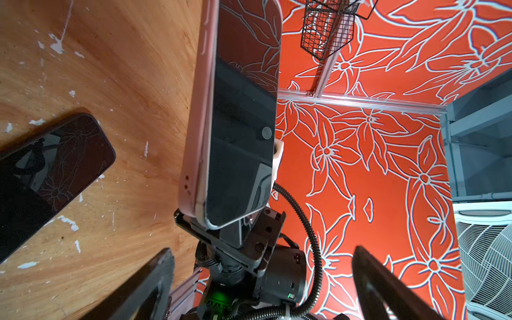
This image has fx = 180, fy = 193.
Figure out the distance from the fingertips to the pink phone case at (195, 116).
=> 7.5 centimeters
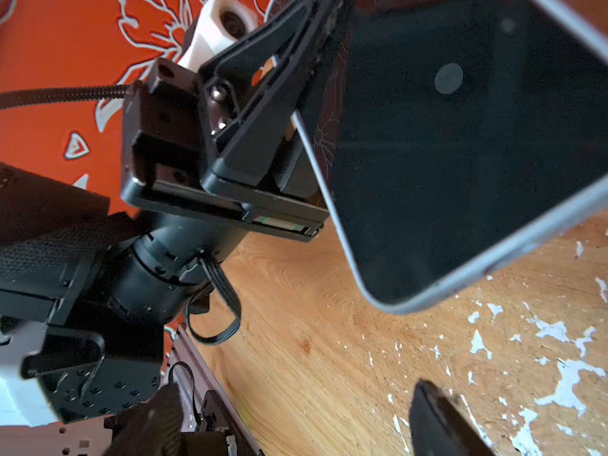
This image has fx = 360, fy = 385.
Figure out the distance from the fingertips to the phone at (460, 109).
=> 8.2 centimeters
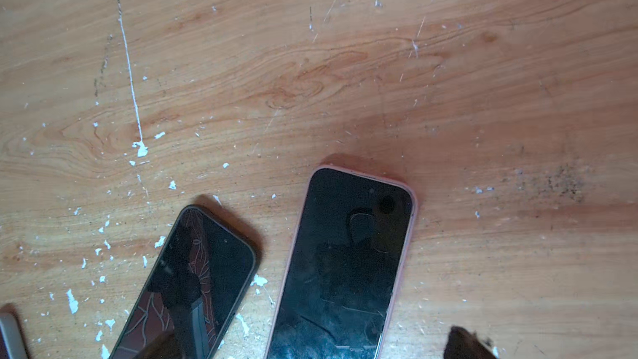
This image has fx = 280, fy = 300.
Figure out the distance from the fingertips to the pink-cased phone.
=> 9.9 centimeters
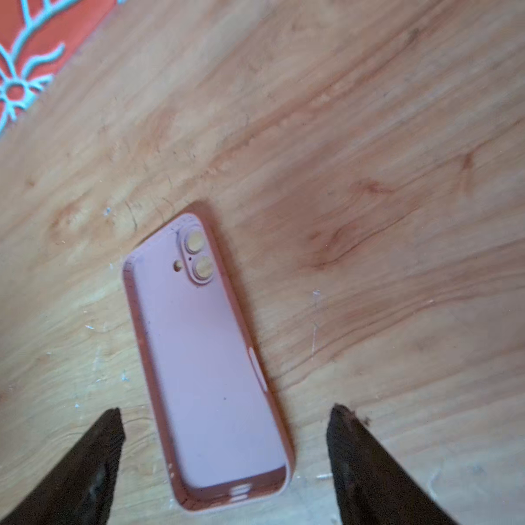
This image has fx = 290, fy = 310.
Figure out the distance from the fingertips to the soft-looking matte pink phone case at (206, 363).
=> 7.9 centimeters
